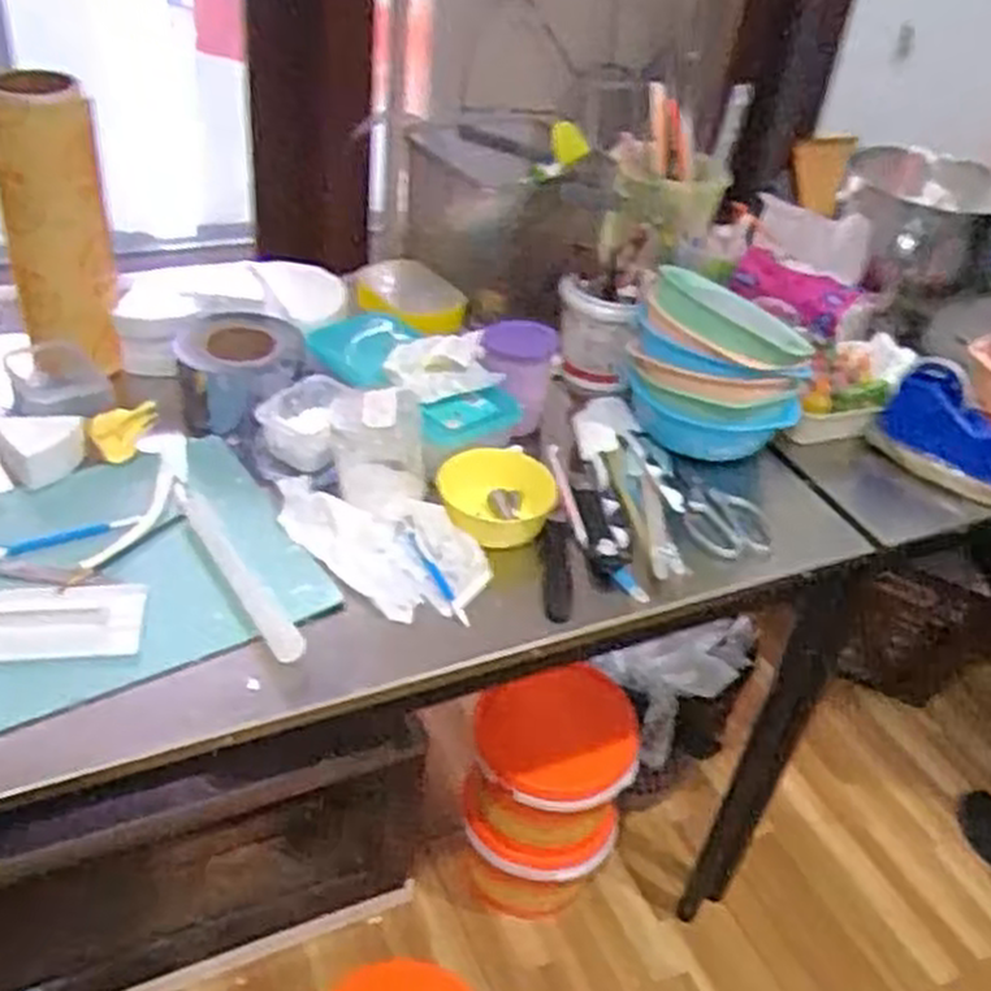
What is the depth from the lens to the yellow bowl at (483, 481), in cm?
99.1
